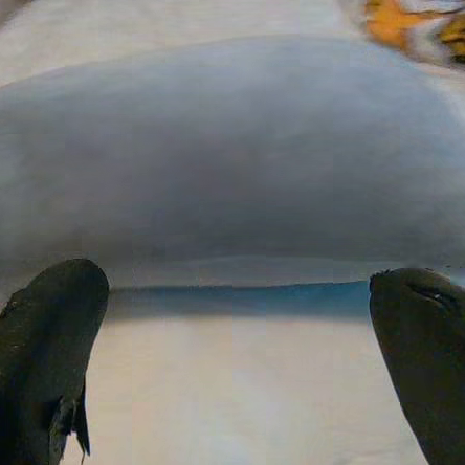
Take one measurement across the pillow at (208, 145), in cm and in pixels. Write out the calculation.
Physical size ≈ 16.9 cm
Opposite edges: (203, 44), (216, 284)
Size in the image = √((216 - 203)² + (284 - 44)²) = 240 px
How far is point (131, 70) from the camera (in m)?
0.297
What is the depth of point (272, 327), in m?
0.332
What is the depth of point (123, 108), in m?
0.281
